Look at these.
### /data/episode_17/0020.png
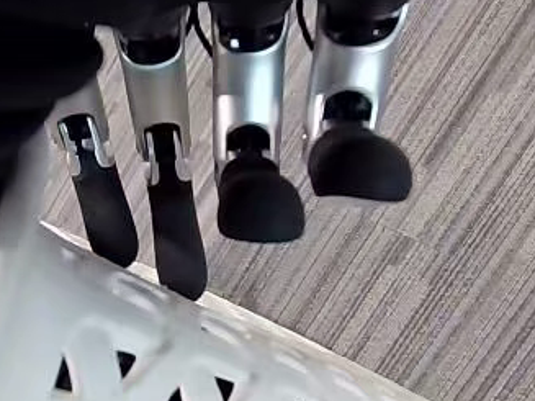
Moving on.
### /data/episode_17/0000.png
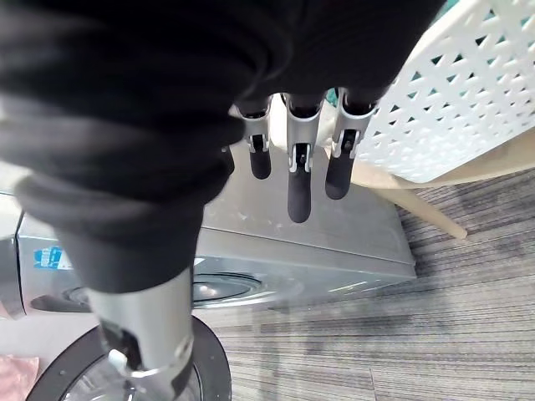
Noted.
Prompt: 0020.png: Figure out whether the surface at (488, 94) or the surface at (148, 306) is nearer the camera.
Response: The surface at (148, 306)

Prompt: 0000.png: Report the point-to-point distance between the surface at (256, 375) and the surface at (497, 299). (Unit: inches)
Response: Approximately 30.1 inches

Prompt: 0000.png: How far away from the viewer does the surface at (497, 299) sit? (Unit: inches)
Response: Approximately 17.9 inches

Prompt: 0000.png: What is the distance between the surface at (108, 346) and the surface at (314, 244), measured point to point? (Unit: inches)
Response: Approximately 13.1 inches

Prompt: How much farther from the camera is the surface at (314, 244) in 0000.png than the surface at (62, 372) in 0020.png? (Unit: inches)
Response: 11.9 inches

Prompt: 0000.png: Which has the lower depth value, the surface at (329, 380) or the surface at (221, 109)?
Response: The surface at (221, 109)

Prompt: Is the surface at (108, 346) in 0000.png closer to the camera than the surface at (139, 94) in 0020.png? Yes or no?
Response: Yes

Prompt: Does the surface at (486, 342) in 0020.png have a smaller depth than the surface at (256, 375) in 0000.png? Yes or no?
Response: Yes

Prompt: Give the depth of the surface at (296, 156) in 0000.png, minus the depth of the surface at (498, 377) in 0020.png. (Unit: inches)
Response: -21.1 inches

